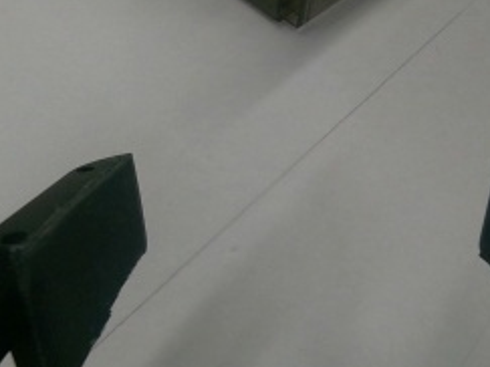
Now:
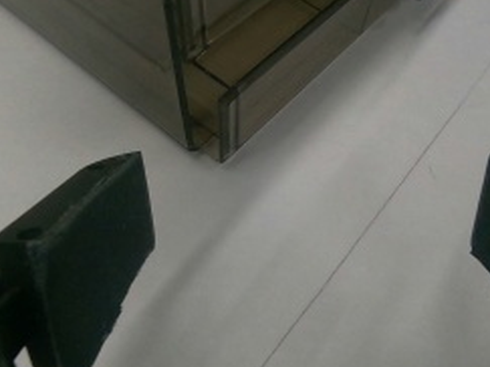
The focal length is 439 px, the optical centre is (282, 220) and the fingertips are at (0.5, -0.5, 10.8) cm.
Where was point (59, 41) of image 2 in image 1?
out of view
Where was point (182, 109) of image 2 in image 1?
out of view
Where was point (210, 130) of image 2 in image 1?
[293, 8]
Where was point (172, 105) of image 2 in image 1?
out of view
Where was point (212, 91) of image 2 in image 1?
out of view
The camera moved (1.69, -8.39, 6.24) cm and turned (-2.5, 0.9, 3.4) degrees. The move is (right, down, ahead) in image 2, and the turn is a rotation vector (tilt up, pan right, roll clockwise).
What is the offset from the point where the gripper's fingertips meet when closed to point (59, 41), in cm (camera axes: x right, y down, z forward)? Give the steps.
Match in image 1: out of view, so can't triangulate
Depth ≈ 14.8 cm
Right of the camera = (x - centre x) × depth / focal length = (59 - 282) × 14.8 / 439 = -7.5 cm
Down from the camera = (y - centre y) × depth / focal length = (41 - 220) × 14.8 / 439 = -6.0 cm
From the fingertips = (right, down, depth) - fingertips = (-7.5, -6.0, 14.8) - (0.5, -0.5, 10.8) = (-8.0, -5.5, 4.0) cm
Between the fingers? no
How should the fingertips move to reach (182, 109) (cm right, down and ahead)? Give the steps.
Match in image 1: out of view, so can't triangulate
Depth ≈ 12.2 cm
Right of the camera = (x - centre x) × depth / focal length = (182 - 282) × 12.2 / 439 = -2.8 cm
Down from the camera = (y - centre y) × depth / focal length = (109 - 220) × 12.2 / 439 = -3.1 cm
From the fingertips = (right, down, depth) - fingertips = (-2.8, -3.1, 12.2) - (0.5, -0.5, 10.8) = (-3.3, -2.6, 1.4) cm
Between the fingers? no
